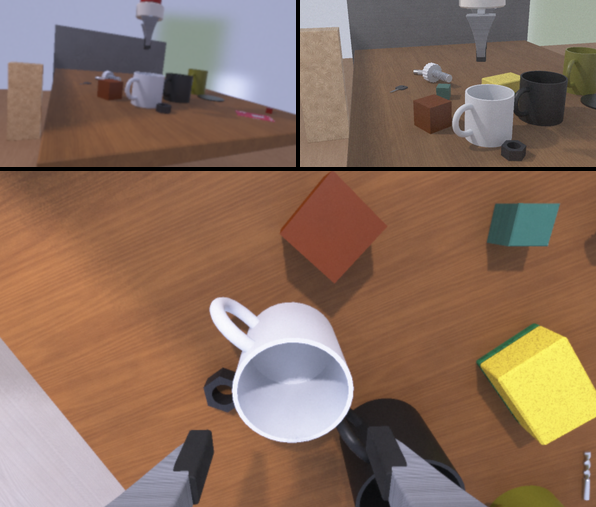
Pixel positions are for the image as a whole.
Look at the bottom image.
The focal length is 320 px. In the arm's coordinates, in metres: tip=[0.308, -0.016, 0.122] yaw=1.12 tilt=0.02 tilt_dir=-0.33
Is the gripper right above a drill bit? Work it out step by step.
Drill bit: at (587, 476)
Spot straight below the gripper: (287, 332)
Offset right in the picture: about 0.314 m
Offset up in the picture: about -0.170 m
Picture right, in the arm's axes = (cos(yaw), sin(yaw)) = (cos(1.12), sin(1.12)) = (0.436, 0.900)
Picture up, in the arm's axes = (-sin(yaw), cos(yaw)) = (-0.900, 0.436)
Move = offset right * picture right + offset up * picture up = 0.314 * (0.436, 0.900) + (-0.170) * (-0.900, 0.436) = (0.290, 0.208) m
New position = tip + move = (0.308, -0.016) + (0.290, 0.208) = (0.598, 0.192) m
Length of the move = sqrt(0.290^2 + 0.208^2) = 0.357 m
Lined up (within 0.02 m)? 0.357 >= 0.02, so no
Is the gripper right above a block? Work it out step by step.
Block: at (332, 226)
Spot straight below the gripper: (287, 332)
Offset right in the picture: about 0.030 m
Offset up in the picture: about 0.088 m
Picture right, in the arm's axes = (cos(yaw), sin(yaw)) = (cos(1.12), sin(1.12)) = (0.436, 0.900)
Picture up, in the arm's axes = (-sin(yaw), cos(yaw)) = (-0.900, 0.436)
Move = offset right * picture right + offset up * picture up = 0.030 * (0.436, 0.900) + 0.088 * (-0.900, 0.436) = (-0.066, 0.065) m
New position = tip + move = (0.308, -0.016) + (-0.066, 0.065) = (0.242, 0.049) m
Length of the move = sqrt((-0.066)^2 + 0.065^2) = 0.093 m
Lined up (within 0.02 m)? 0.093 >= 0.02, so no
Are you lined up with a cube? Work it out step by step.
Cube: at (522, 224)
Spot straight below the gripper: (287, 332)
Offset right in the picture: about 0.164 m
Offset up in the picture: about 0.086 m
Picture right, in the arm's axes = (cos(yaw), sin(yaw)) = (cos(1.12), sin(1.12)) = (0.436, 0.900)
Picture up, in the arm's axes = (-sin(yaw), cos(yaw)) = (-0.900, 0.436)
Move = offset right * picture right + offset up * picture up = 0.164 * (0.436, 0.900) + 0.086 * (-0.900, 0.436) = (-0.006, 0.185) m
New position = tip + move = (0.308, -0.016) + (-0.006, 0.185) = (0.302, 0.169) m
Length of the move = sqrt((-0.006)^2 + 0.185^2) = 0.185 m
Lined up (within 0.02 m)? 0.185 >= 0.02, so no
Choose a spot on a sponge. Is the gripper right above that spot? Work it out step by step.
Sponge: at (542, 383)
Spot straight below the gripper: (287, 332)
Offset right in the picture: about 0.206 m
Offset up in the picture: about -0.037 m
Picture right, in the arm's axes = (cos(yaw), sin(yaw)) = (cos(1.12), sin(1.12)) = (0.436, 0.900)
Picture up, in the arm's axes = (-sin(yaw), cos(yaw)) = (-0.900, 0.436)
Move = offset right * picture right + offset up * picture up = 0.206 * (0.436, 0.900) + (-0.037) * (-0.900, 0.436) = (0.123, 0.169) m
New position = tip + move = (0.308, -0.016) + (0.123, 0.169) = (0.431, 0.153) m
Length of the move = sqrt(0.123^2 + 0.169^2) = 0.209 m
Lined up (within 0.02 m)? 0.209 >= 0.02, so no
